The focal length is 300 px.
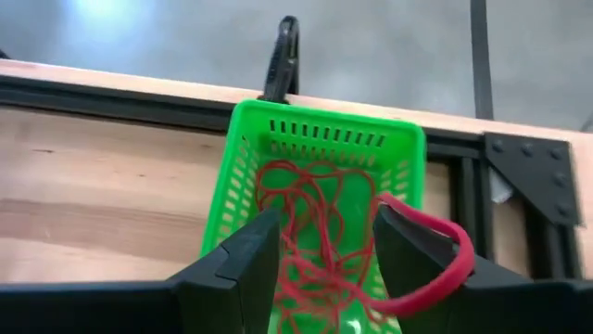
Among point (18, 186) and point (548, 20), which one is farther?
point (548, 20)

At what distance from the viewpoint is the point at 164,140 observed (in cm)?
23.4

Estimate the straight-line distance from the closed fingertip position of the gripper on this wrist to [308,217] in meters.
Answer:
0.106

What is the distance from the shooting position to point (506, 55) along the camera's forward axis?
51.58 inches

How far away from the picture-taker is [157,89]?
0.239 meters

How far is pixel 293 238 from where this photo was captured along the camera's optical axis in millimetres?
208

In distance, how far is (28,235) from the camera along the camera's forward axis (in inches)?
8.29

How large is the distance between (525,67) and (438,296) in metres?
1.616

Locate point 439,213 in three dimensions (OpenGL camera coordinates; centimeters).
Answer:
(9.8, -3.3, -21.4)

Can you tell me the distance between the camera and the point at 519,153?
0.208 meters

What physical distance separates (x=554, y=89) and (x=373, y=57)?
774 mm

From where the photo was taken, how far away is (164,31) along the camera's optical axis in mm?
1330

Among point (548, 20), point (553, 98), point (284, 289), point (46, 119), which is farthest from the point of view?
point (548, 20)

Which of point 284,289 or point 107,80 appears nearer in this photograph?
point 284,289

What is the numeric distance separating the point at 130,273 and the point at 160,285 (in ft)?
0.676

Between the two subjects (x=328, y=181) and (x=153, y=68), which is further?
(x=153, y=68)

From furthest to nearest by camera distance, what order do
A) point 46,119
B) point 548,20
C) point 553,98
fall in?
point 548,20 → point 553,98 → point 46,119

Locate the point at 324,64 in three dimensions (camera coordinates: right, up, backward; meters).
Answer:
(0.096, 0.437, -1.280)

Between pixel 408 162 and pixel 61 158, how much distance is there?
0.831ft

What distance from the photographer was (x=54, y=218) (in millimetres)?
214

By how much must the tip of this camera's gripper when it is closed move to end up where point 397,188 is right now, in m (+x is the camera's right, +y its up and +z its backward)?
(0.050, 0.005, -0.080)

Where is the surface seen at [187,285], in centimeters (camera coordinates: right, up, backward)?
(-1.4, -1.4, -3.6)

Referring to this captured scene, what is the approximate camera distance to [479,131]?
0.737ft

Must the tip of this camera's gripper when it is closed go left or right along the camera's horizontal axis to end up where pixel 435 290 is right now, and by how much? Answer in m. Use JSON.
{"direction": "right", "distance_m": 0.018}

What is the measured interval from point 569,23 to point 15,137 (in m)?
1.949

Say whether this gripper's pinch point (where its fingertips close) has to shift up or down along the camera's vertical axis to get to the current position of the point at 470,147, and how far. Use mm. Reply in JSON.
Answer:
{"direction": "up", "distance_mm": 33}

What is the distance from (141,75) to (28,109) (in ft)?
3.809
